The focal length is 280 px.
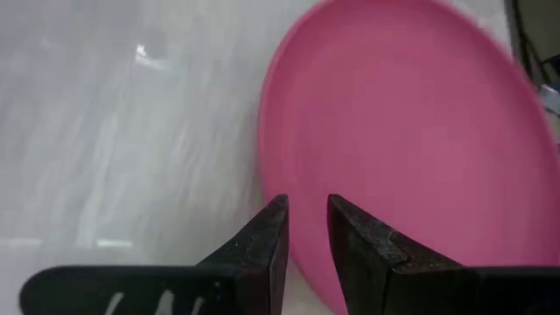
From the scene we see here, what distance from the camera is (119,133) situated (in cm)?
12.5

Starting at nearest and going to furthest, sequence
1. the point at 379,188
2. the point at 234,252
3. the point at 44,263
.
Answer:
the point at 234,252 < the point at 44,263 < the point at 379,188

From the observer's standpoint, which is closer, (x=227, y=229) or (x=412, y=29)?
(x=227, y=229)

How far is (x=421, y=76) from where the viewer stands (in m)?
0.186

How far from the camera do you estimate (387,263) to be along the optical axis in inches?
2.28

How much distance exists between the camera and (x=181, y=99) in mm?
138

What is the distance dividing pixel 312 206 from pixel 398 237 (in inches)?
2.95

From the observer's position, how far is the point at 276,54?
0.458 ft

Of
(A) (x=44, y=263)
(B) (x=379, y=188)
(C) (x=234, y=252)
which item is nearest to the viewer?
(C) (x=234, y=252)

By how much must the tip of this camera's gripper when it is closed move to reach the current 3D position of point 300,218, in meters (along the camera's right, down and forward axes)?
(-0.002, 0.008, 0.024)

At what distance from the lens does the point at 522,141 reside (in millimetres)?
192

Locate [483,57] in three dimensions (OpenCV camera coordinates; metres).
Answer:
(0.139, -0.071, 0.194)

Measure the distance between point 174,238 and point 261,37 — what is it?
0.384 ft

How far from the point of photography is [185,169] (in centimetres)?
13.2

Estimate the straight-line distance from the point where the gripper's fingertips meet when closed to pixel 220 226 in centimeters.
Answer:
4.6

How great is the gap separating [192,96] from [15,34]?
75mm

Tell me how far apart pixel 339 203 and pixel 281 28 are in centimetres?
12.2

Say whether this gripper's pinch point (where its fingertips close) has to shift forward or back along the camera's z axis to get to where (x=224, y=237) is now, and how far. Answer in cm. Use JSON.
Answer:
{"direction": "forward", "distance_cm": 2.2}

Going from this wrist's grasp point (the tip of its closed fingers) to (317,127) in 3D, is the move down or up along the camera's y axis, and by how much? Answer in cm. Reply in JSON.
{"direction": "up", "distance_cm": 3.7}

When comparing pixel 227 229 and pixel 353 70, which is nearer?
pixel 227 229

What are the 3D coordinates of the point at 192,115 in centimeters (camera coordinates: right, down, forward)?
(-4.4, -2.2, 13.8)

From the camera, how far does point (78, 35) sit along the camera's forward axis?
0.128 metres

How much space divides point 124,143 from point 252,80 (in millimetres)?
71

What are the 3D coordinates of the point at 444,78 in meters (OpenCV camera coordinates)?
(0.111, -0.056, 0.191)

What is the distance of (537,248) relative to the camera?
0.563 ft

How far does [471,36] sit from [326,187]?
0.489 ft

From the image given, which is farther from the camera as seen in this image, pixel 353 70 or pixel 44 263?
pixel 353 70
